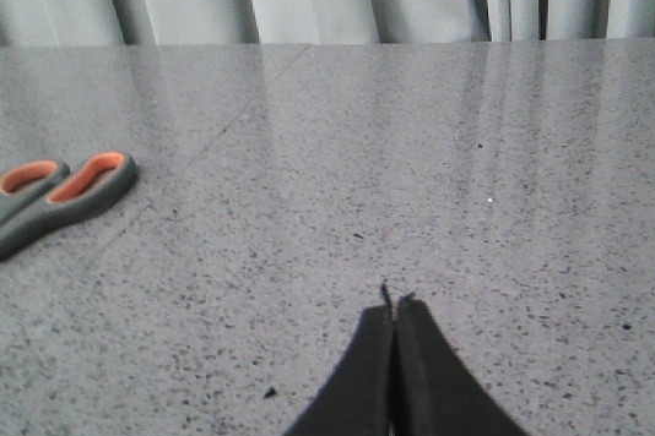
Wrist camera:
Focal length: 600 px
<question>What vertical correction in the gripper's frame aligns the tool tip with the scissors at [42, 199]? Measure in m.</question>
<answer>The gripper should go 0.05 meters down.</answer>
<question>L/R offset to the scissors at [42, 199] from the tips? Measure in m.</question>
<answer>0.19 meters left, approximately.</answer>
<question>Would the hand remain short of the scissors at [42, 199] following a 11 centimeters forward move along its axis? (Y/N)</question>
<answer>Y</answer>
